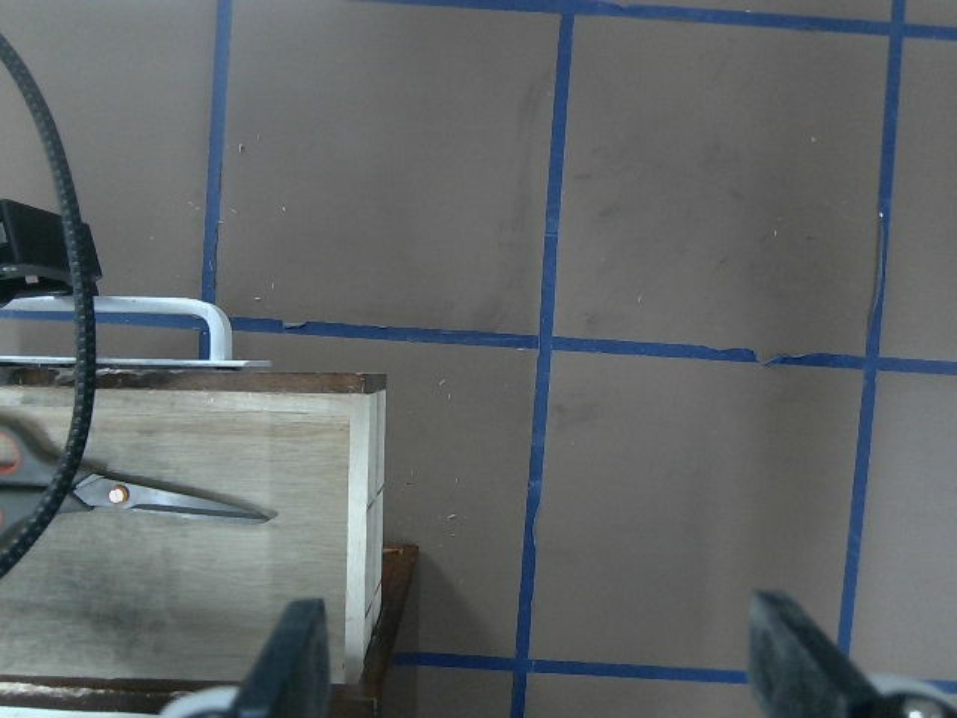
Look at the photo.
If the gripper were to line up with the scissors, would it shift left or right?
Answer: left
